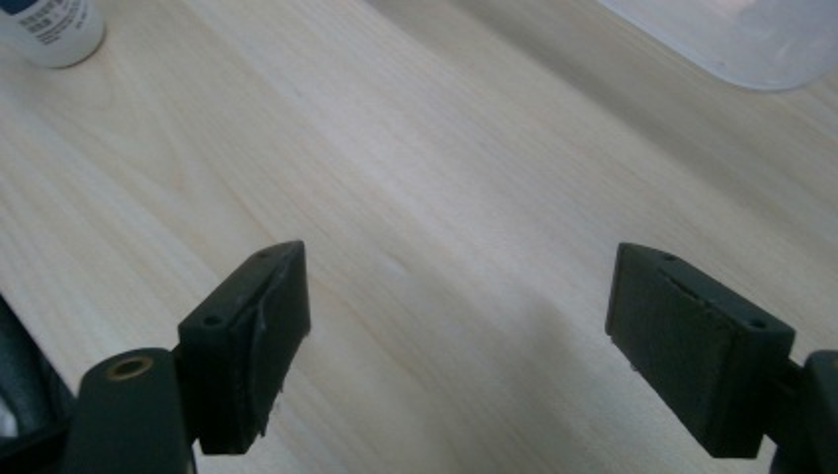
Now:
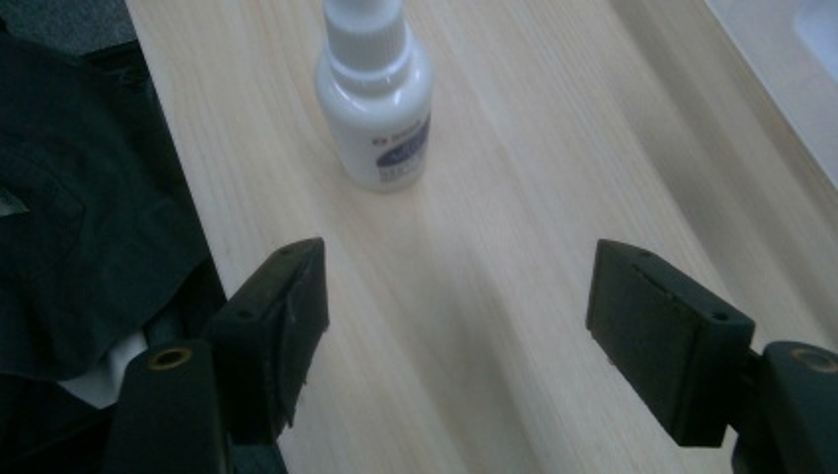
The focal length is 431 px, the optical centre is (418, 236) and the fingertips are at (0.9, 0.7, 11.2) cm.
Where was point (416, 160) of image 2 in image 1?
[64, 7]
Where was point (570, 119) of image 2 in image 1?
out of view
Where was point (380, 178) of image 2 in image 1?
[39, 40]
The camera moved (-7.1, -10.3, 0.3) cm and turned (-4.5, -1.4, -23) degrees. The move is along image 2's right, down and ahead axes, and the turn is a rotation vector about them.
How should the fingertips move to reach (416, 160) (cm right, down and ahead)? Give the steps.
In image 1: (64, 7)
Lens distortion: small
With the camera's turn undone = (64, 7) rotated by (4.5, 1.4, 23) degrees = (189, -159)
Shift in y = -159 − 160 = -319 px
Pixels from centre = -159 − 236 = -395 px
Depth = (focal length × move down − pixels from centre × move ahead) / shift = (431 × (-10.3) − (-395) × 0.3) / (-319) = (-4439.3 − (-118.5)) / (-319) = -4320.8 / (-319) = 13.5 cm
Right of the camera = (x − centre x) × depth / focal length = (416 − 418) × 13.5 / 431 = -0.1 cm
Down from the camera = (y − centre y) × depth / focal length = (160 − 236) × 13.5 / 431 = -2.4 cm
Offset = (right, down, depth) − fingertips = (-0.1, -2.4, 13.5) − (0.9, 0.7, 11.2) = (-1.0, -3.1, 2.3) cm
Between the fingers? no
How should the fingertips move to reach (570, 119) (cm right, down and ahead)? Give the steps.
In image 1: out of view, so can't triangulate
Estimated depth ≈ 16.1 cm
Right of the camera = (x − centre x) × depth / focal length = (570 − 418) × 16.1 / 431 = 5.7 cm
Down from the camera = (y − centre y) × depth / focal length = (119 − 236) × 16.1 / 431 = -4.4 cm
Offset = (right, down, depth) − fingertips = (5.7, -4.4, 16.1) − (0.9, 0.7, 11.2) = (4.8, -5.1, 4.9) cm
Between the fingers? no
